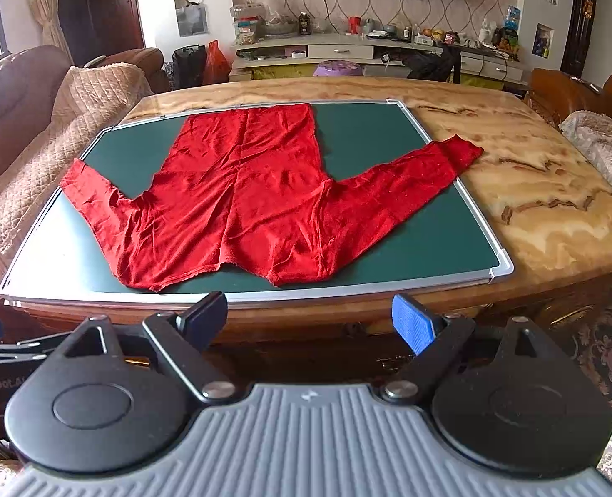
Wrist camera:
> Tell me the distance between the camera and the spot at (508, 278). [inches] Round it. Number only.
16
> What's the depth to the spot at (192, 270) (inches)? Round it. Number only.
16
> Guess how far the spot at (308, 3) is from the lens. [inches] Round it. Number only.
73
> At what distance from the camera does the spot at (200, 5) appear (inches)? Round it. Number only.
69
